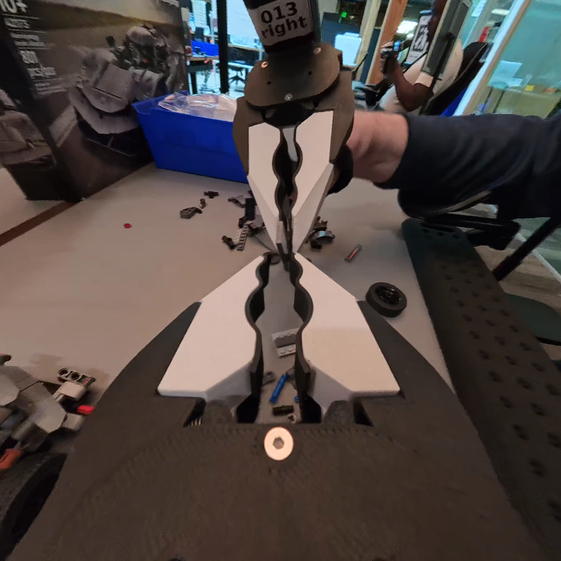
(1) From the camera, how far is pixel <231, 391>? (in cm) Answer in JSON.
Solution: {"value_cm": 6.7}
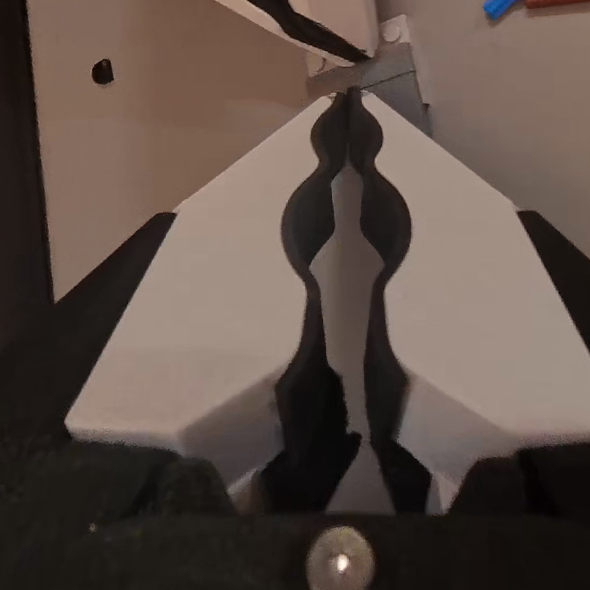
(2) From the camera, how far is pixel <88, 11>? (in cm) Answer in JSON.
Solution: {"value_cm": 21.0}
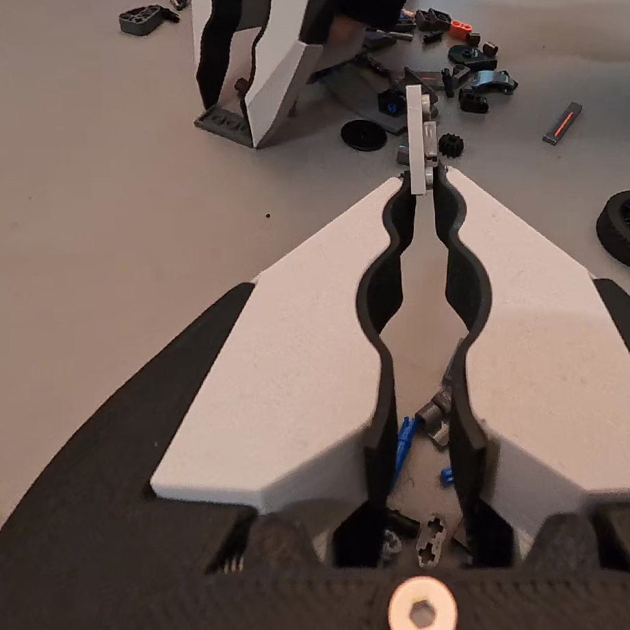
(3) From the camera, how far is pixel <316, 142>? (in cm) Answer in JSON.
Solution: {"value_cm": 27.6}
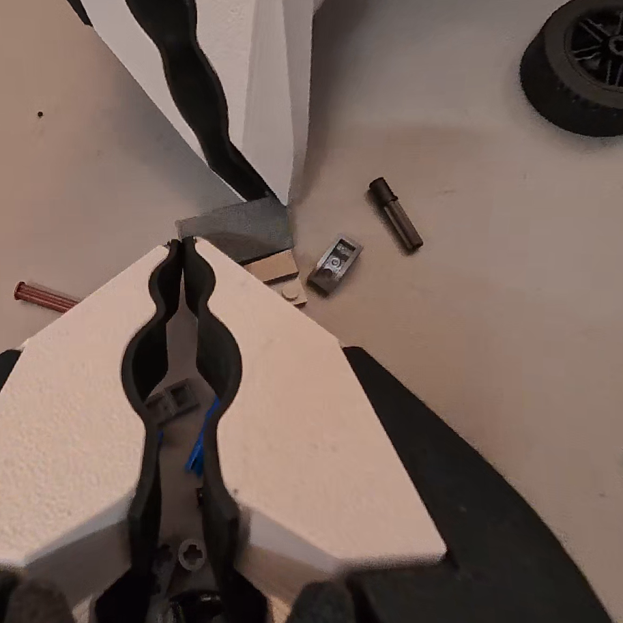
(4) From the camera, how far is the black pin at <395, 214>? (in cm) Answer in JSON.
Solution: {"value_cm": 17.1}
